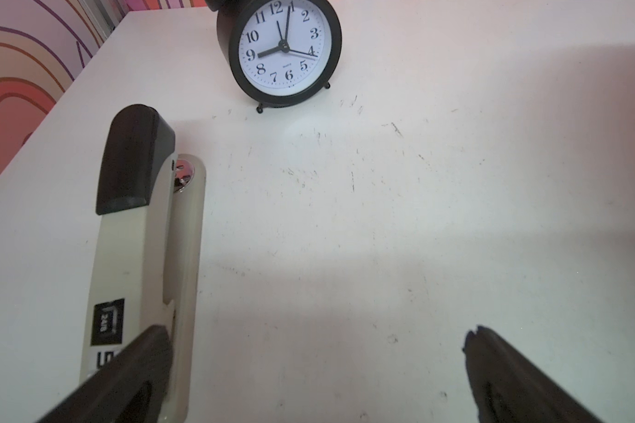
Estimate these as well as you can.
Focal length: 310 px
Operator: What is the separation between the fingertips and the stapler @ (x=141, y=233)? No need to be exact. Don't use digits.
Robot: ninety-nine millimetres
